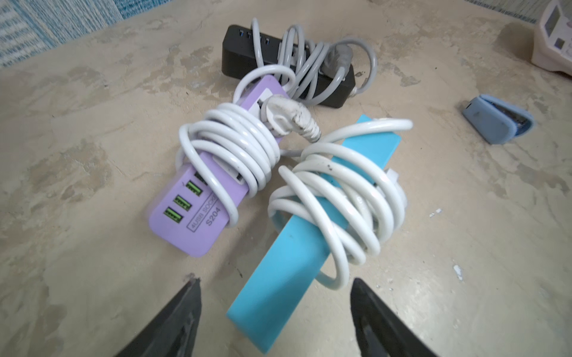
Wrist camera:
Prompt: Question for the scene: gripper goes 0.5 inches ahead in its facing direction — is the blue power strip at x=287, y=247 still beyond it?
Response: Yes.

